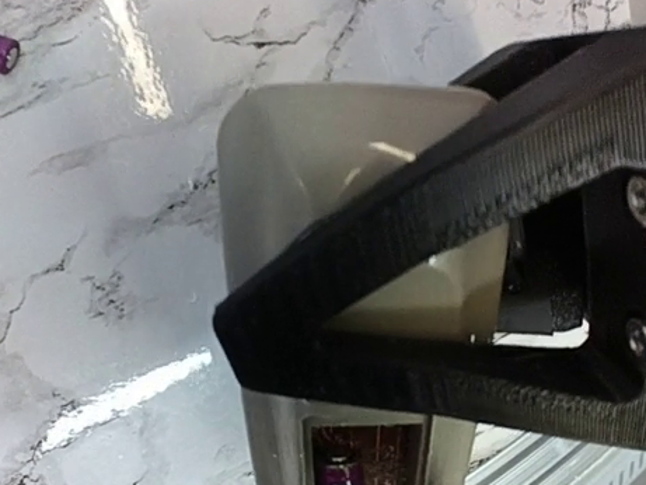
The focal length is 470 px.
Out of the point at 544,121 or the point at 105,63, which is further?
the point at 105,63

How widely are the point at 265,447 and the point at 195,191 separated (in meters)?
0.078

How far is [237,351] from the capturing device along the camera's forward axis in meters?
0.069

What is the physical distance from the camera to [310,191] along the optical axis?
0.067 metres

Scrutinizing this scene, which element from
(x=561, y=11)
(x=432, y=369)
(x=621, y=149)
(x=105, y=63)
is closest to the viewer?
(x=621, y=149)

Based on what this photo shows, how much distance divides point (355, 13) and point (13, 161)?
4.41 inches

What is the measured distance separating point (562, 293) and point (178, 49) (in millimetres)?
120

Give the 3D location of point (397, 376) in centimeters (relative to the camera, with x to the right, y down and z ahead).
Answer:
(1.1, 2.0, 6.7)

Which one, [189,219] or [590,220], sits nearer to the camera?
[590,220]

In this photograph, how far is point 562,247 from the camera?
0.094 meters

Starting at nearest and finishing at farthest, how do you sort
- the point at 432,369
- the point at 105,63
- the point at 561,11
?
the point at 432,369 < the point at 105,63 < the point at 561,11

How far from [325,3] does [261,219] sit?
9.7 cm

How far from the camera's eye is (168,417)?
5.64 inches

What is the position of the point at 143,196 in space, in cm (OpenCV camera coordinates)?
(-5.2, -1.4, 13.0)

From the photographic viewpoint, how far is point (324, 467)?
8.7cm

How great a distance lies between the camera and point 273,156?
0.223ft

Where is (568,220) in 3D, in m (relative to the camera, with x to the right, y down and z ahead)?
(0.052, -0.005, 0.091)

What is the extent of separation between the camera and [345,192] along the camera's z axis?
6.7 centimetres

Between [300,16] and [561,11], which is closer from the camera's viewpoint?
[300,16]

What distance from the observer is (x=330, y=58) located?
0.459ft

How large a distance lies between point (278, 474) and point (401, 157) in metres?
0.065

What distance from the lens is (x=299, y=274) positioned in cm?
6.3
